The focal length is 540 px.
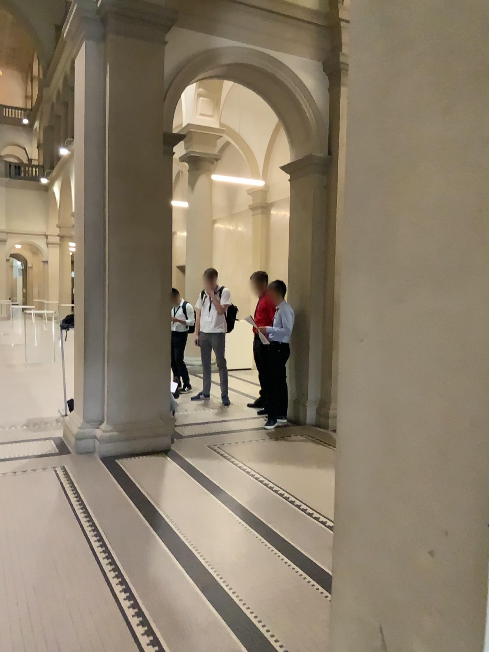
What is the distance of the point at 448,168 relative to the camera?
1.20 metres

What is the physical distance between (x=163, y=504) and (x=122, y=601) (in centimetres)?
126

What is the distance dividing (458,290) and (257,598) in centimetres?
217

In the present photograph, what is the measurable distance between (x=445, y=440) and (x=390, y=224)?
54cm

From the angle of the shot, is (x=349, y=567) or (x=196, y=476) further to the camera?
(x=196, y=476)

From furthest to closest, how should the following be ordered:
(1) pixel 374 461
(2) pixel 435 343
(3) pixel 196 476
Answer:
(3) pixel 196 476
(1) pixel 374 461
(2) pixel 435 343

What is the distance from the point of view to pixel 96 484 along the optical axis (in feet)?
14.2

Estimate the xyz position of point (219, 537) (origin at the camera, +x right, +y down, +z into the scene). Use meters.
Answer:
(-0.15, 1.38, 3.43)

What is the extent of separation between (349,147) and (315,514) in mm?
2911

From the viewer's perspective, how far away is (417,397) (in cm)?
129

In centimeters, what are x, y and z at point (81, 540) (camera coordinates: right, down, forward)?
(-100, 136, 336)

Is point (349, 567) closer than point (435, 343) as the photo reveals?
No

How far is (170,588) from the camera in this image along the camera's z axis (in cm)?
283

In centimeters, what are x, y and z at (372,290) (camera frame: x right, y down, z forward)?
(34, -8, 145)

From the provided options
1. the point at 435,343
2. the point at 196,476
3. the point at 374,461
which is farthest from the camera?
the point at 196,476

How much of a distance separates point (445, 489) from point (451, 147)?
75 cm

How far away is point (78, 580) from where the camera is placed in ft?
9.50

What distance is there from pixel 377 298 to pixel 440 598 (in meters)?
0.72

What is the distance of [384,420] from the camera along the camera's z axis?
1.40 metres

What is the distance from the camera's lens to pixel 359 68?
1.50 metres

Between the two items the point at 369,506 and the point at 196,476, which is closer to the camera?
the point at 369,506

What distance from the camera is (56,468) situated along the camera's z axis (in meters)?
4.65

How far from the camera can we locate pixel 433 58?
4.04 ft
